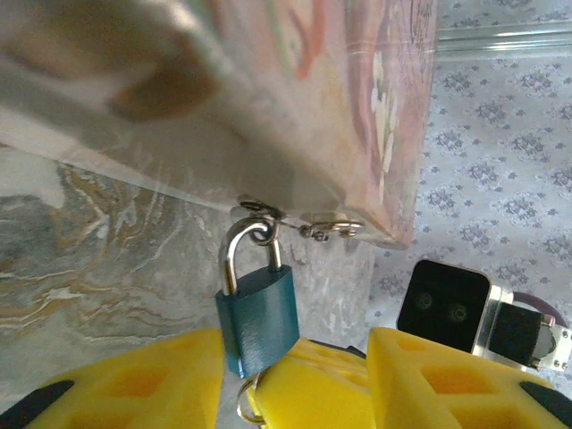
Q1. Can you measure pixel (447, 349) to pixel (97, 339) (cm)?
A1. 10.9 centimeters

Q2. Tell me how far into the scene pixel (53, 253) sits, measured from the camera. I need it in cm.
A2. 10.0 centimeters

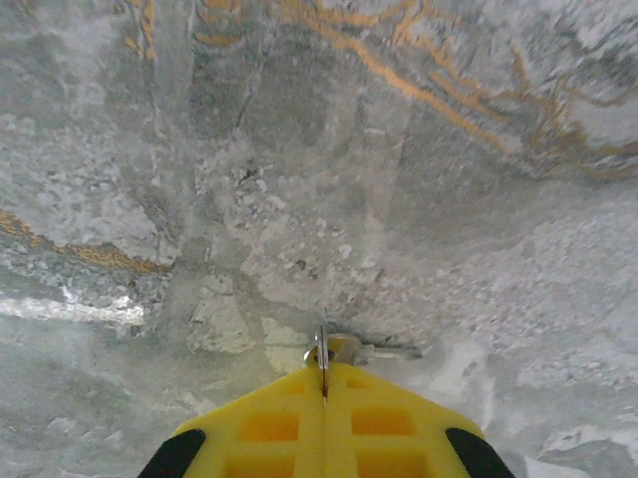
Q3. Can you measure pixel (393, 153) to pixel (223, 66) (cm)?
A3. 3.7 centimeters

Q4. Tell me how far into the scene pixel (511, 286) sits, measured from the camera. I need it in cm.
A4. 9.7 centimeters

